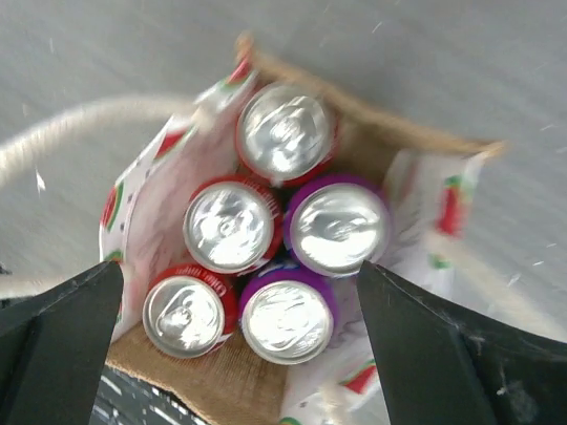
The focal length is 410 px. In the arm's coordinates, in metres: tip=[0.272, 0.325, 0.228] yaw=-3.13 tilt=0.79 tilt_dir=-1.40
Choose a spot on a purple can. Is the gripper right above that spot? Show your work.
Purple can: at (288, 302)
Where the gripper would land: (269, 236)
Offset right in the picture: about 0.012 m
Offset up in the picture: about -0.041 m
Picture right, in the arm's axes = (cos(yaw), sin(yaw)) = (cos(-3.13), sin(-3.13)) = (-1.000, -0.012)
Picture up, in the arm's axes = (-sin(yaw), cos(yaw)) = (0.012, -1.000)
Move = offset right * picture right + offset up * picture up = 0.012 * (-1.000, -0.012) + (-0.041) * (0.012, -1.000) = (-0.012, 0.041) m
Target = tip + move = (0.272, 0.325) + (-0.012, 0.041) = (0.260, 0.366) m
Length of the move = sqrt((-0.012)^2 + 0.041^2) = 0.043 m
Lined up (within 0.02 m)? 0.043 >= 0.02, so no
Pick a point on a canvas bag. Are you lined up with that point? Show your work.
Canvas bag: at (234, 388)
Where the gripper would land: (269, 236)
Offset right in the picture: about -0.021 m
Offset up in the picture: about -0.098 m
Picture right, in the arm's axes = (cos(yaw), sin(yaw)) = (cos(-3.13), sin(-3.13)) = (-1.000, -0.012)
Picture up, in the arm's axes = (-sin(yaw), cos(yaw)) = (0.012, -1.000)
Move = offset right * picture right + offset up * picture up = -0.021 * (-1.000, -0.012) + (-0.098) * (0.012, -1.000) = (0.020, 0.098) m
Target = tip + move = (0.272, 0.325) + (0.020, 0.098) = (0.292, 0.423) m
Length of the move = sqrt(0.020^2 + 0.098^2) = 0.100 m
Lined up (within 0.02 m)? 0.100 >= 0.02, so no
